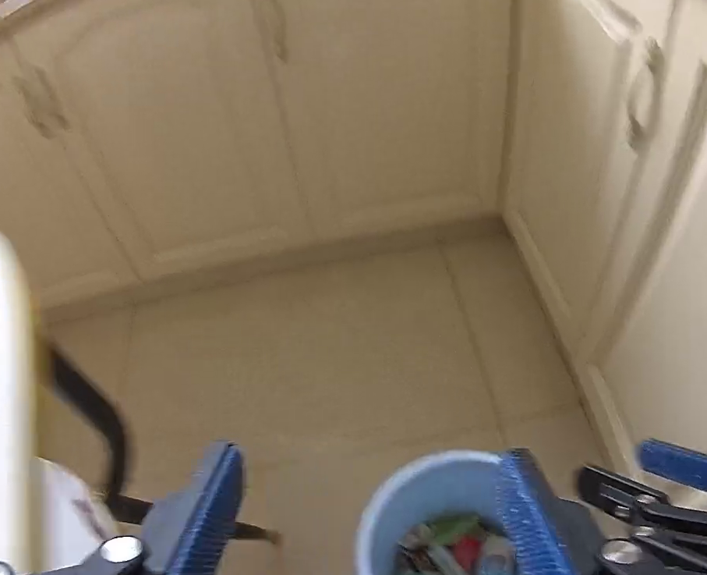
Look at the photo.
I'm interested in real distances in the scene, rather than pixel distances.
What's the straight distance from point <227, 73> over to point <318, 278>? A rough figure will do. Reply in plain English.
51 centimeters or so.
Determine whether point <316, 122> is positioned at a distance of less than 40 centimeters from the camera. Answer yes or no.
No
Next: depth of point <704, 23> minus depth of point <593, 495>. A rough figure will do. Reply in plain English.
Point <704, 23> sits 14 centimeters further back.
So how far away from us is point <275, 515> in this picture? A rough figure will do. Reply in plain English.
Close to 77 centimeters.
Which is closer: point <318, 278>, point <673, 229>? Reply in plain English.
Should be point <673, 229>.
Give an estimate of the distance between point <275, 515> and point <673, 229>. A rough figure will do. Reply in plain English.
Estimated: 75 centimeters.
Checking: how far is point <593, 495> from point <704, 23>? A rough figure will do. Reply in plain English.
That's roughly 43 centimeters.
distance from camera to point <227, 73>? A rough figure will do. Reply in plain English.
It's 75 centimeters away.
